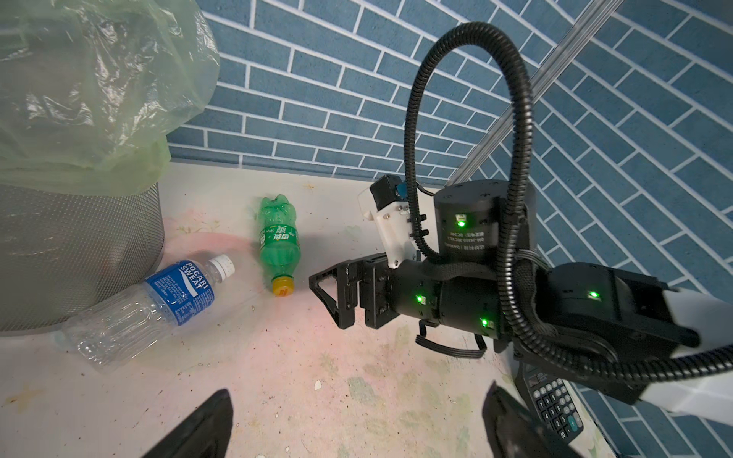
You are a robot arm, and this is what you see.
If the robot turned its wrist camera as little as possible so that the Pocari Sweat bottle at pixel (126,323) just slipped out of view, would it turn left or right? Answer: right
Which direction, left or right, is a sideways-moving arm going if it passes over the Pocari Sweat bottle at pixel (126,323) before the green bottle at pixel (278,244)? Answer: right
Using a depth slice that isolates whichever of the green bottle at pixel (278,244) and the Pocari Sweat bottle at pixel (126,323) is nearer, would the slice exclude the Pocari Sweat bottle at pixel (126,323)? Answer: no
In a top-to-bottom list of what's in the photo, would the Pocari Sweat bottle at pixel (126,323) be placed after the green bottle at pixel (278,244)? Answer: yes
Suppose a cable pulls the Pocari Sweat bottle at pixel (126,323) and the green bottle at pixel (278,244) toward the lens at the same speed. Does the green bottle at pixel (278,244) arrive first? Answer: no
